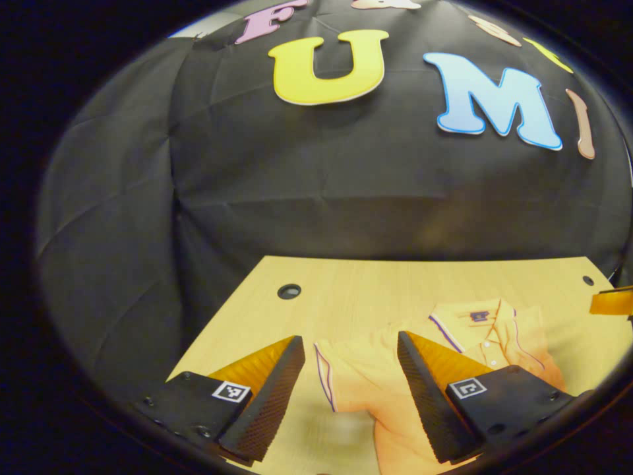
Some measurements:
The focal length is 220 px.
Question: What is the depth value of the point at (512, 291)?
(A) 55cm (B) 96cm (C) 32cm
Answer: C

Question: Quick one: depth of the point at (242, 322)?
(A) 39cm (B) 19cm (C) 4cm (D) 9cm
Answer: A

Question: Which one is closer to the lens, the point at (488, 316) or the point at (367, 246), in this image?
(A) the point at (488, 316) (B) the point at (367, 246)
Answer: A

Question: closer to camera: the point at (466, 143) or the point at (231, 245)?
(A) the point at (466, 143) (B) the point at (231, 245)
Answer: A

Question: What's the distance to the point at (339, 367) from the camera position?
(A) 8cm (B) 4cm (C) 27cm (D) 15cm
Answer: C

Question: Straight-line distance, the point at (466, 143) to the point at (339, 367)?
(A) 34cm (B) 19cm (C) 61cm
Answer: C

